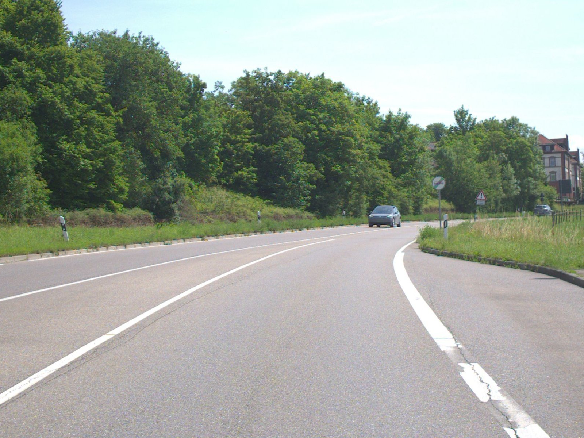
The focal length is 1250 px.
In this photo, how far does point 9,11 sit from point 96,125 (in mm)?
8021

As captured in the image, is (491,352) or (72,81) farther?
(72,81)

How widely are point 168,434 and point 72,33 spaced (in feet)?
181

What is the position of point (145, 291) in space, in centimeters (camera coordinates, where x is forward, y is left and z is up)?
(2162, 253, -125)

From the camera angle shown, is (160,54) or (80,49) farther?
(160,54)

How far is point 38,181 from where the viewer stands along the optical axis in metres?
50.0

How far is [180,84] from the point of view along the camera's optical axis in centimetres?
6957

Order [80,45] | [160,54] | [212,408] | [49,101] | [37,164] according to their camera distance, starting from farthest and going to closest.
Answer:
[160,54] > [80,45] > [49,101] > [37,164] > [212,408]

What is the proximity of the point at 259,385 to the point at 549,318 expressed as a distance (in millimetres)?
7325

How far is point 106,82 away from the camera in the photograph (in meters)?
62.3

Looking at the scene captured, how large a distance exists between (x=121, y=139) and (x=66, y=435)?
55449 mm

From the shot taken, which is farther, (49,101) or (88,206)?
(88,206)

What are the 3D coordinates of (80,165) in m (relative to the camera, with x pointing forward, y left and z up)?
(59.56, 10.09, 2.51)

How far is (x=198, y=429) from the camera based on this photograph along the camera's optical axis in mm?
8571

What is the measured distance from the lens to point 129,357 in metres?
12.5

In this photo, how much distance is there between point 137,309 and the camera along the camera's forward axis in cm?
1818

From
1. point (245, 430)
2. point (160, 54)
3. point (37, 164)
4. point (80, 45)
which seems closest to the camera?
point (245, 430)

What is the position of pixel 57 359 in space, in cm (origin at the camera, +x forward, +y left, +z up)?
(1239, 232, -138)

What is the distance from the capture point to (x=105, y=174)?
6120 cm

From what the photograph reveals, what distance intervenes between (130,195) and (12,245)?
30101 millimetres

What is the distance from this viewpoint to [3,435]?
829 centimetres

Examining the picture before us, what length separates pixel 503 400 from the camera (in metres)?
10.0

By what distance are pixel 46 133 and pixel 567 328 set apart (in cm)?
4311
